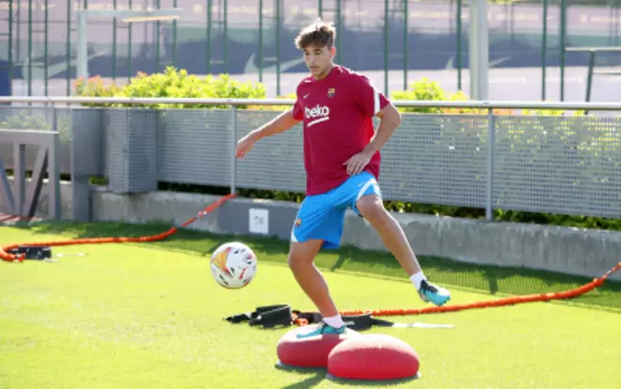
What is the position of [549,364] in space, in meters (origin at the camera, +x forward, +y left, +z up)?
(7.64, -1.50, -1.06)

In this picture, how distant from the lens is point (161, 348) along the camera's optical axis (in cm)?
822

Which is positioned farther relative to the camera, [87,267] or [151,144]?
[151,144]

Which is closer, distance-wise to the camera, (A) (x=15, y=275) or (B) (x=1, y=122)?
(A) (x=15, y=275)

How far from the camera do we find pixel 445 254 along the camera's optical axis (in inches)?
486

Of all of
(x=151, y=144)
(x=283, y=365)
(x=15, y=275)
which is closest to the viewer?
(x=283, y=365)

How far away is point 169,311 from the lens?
972 cm

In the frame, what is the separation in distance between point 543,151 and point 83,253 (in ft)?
16.9

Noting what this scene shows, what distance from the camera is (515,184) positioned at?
39.7 feet

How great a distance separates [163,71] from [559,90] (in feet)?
46.6

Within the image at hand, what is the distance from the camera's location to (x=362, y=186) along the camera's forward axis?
7.51 metres

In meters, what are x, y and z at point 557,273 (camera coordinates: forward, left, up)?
(11.35, -2.29, -0.73)

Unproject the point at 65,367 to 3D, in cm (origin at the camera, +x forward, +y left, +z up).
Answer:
(755, 151, -107)

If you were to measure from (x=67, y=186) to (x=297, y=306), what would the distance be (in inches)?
302

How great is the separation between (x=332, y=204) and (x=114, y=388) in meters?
1.75

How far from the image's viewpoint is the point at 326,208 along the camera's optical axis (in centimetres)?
763

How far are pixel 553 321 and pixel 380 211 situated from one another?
8.37 ft

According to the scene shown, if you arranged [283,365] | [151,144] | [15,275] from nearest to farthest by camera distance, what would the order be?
[283,365], [15,275], [151,144]

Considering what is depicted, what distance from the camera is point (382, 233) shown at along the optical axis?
7258 millimetres

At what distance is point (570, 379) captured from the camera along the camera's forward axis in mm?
7238

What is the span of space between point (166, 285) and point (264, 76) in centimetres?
2414

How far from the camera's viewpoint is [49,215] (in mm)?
16922
